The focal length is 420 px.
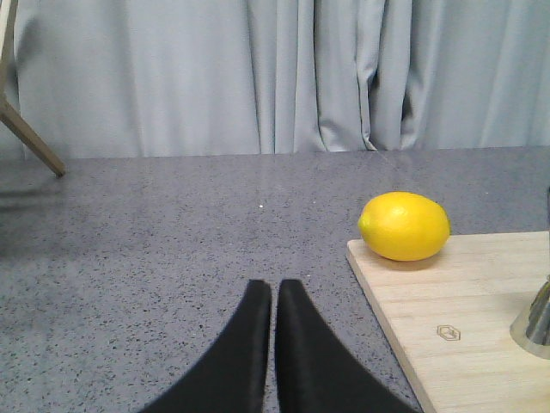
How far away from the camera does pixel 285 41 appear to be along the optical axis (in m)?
0.650

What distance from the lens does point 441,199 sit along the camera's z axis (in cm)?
57.9

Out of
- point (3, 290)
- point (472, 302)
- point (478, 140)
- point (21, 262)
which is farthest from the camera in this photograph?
point (478, 140)

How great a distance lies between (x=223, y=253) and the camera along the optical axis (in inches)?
17.59

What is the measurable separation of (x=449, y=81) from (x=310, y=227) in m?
0.424

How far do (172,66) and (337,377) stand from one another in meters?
0.664

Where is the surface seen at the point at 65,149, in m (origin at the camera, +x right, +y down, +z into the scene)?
(-0.335, -0.063, 0.683)

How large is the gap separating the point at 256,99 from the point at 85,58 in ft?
0.866

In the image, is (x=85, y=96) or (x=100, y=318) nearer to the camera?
(x=100, y=318)

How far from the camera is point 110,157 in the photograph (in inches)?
27.63

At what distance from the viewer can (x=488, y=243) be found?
1.446 ft

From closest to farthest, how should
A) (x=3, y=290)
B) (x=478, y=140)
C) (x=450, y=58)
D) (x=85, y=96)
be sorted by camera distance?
(x=3, y=290) < (x=85, y=96) < (x=450, y=58) < (x=478, y=140)

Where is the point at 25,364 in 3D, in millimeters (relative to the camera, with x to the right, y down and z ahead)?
(-182, 127, 310)

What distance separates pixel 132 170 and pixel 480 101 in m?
0.606

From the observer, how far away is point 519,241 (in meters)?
0.445

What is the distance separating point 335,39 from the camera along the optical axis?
0.656m

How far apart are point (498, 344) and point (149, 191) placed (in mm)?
446

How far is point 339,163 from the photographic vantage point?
0.696m

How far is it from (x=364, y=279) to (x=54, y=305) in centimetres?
27.3

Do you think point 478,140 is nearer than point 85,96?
No

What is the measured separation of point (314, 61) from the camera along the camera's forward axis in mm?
679

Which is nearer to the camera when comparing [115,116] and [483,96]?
[115,116]

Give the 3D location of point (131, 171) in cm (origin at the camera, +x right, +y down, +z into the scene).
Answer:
(-22.0, -2.6, 64.6)
